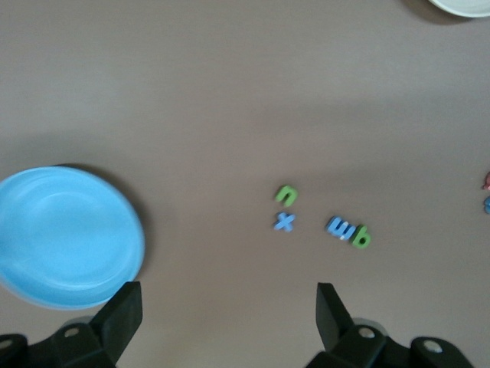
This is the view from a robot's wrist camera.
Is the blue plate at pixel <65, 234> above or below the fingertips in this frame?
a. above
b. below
a.
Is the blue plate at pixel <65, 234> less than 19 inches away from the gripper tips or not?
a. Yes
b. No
a.
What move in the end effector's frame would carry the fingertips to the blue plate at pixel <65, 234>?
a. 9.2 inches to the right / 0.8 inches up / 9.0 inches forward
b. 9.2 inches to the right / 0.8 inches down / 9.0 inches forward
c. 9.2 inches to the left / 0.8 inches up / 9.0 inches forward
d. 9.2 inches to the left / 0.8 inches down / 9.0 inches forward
d.
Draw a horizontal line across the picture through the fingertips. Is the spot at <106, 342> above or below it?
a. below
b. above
a.
